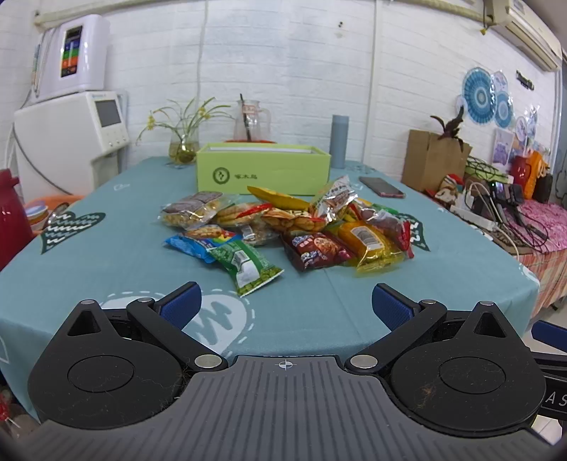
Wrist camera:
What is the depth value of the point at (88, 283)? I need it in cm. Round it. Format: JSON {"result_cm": 24}
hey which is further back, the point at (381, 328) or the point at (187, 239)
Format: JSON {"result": "point at (187, 239)"}
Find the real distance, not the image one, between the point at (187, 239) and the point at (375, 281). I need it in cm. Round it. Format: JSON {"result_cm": 24}
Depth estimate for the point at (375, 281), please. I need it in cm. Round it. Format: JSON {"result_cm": 30}
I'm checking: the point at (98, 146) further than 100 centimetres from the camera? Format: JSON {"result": false}
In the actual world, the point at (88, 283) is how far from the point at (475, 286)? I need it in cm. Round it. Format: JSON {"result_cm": 49}
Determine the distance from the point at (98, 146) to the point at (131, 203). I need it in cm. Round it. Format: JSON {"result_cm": 38}
